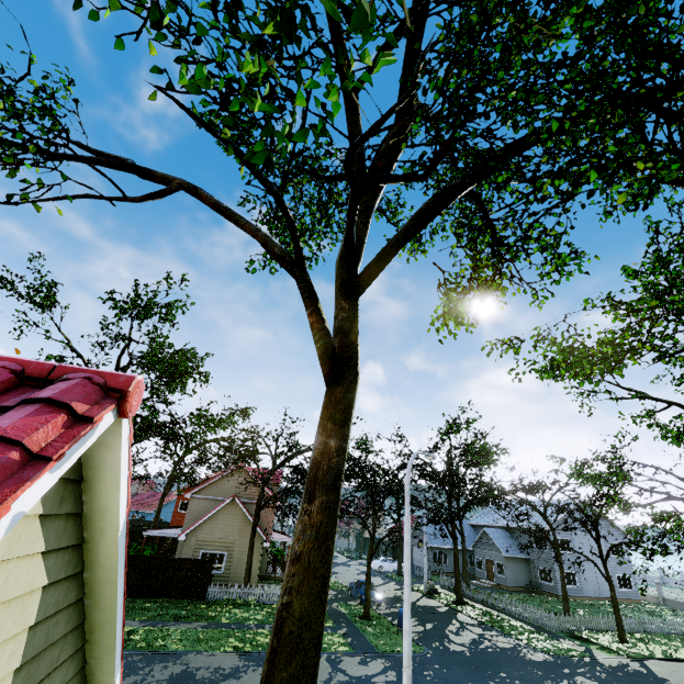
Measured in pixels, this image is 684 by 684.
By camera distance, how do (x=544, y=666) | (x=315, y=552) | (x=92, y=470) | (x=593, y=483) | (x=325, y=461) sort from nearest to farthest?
(x=92, y=470)
(x=315, y=552)
(x=325, y=461)
(x=544, y=666)
(x=593, y=483)

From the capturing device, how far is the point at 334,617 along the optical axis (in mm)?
22905

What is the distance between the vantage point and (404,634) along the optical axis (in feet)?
36.6

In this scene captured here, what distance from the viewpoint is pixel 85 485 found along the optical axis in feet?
9.99

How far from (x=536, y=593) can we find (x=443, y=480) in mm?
16924

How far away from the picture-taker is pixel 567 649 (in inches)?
812

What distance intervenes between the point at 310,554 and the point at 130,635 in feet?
55.0

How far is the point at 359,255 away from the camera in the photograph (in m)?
11.3

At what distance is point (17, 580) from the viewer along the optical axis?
2374 mm

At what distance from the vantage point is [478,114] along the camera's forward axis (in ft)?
20.3

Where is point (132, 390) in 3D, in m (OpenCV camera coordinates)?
(-1.64, 0.38, 2.78)

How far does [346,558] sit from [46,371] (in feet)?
209

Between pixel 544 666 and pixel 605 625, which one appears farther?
pixel 605 625

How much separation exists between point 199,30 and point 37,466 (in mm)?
4726

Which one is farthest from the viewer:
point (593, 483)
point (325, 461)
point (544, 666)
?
point (593, 483)

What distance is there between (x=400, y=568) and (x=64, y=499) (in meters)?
48.2

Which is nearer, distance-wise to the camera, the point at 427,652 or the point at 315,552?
the point at 315,552

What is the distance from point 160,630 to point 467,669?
15.1 metres

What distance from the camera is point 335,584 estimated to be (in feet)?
110

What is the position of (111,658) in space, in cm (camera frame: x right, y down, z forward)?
(-253, 347, 391)

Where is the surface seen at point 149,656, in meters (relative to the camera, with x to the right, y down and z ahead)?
(-8.23, 13.47, 15.26)

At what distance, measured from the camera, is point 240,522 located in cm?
2903
